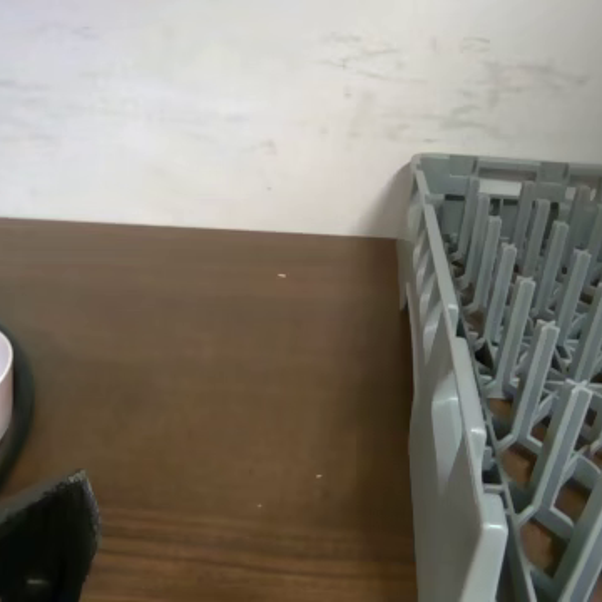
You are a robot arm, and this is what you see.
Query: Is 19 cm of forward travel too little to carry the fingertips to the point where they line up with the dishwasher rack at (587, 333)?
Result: yes
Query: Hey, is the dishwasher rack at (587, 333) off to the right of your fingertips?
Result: yes
